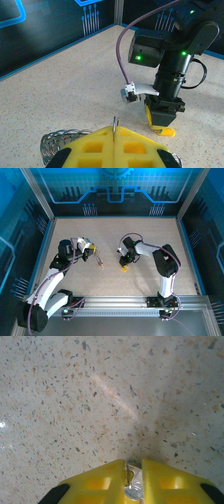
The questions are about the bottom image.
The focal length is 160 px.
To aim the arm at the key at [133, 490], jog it 0.0 cm to the right and 2.4 cm down.
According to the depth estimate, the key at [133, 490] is 10.6 cm from the camera.
